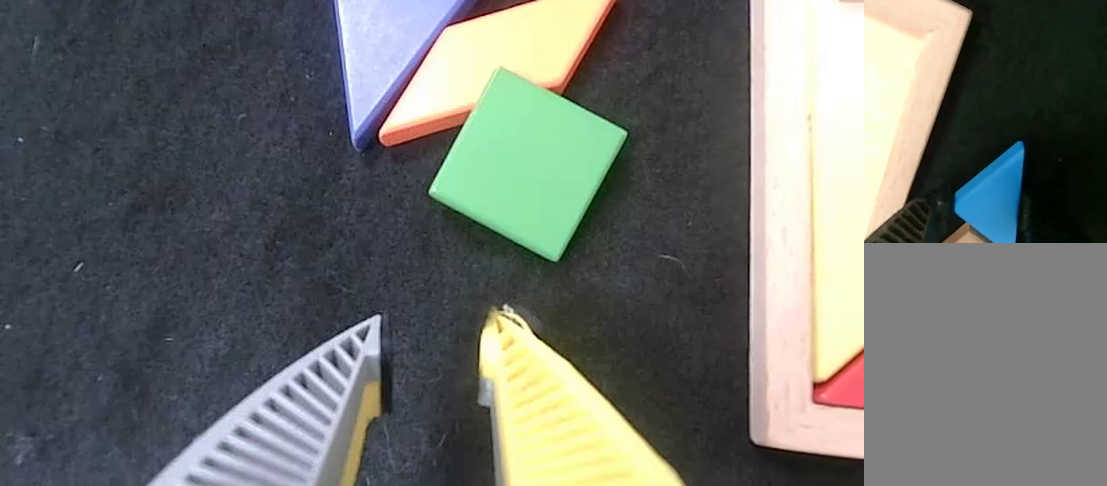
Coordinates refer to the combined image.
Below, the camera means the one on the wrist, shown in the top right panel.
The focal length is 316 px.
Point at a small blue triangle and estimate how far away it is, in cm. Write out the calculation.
Pixel: (995, 199)
Opposite edges: (955, 193), (1020, 199)
Apparent size = √((1020 − 955)² + (199 − 193)²) = 65 px
True size ≈ 2.4 cm
Depth = focal length × true size ÷ apparent size = 316 × 2.4 ÷ 65 = 11.7 cm
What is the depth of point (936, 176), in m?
0.116
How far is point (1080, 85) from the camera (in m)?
0.098
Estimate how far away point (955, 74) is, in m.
0.098
